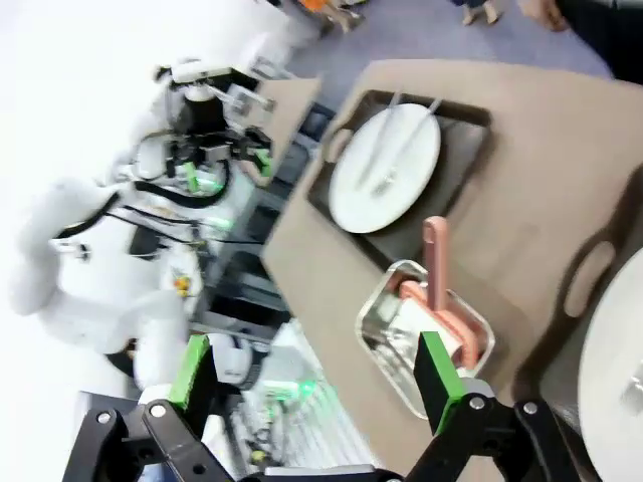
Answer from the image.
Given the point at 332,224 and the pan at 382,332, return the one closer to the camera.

pan at 382,332

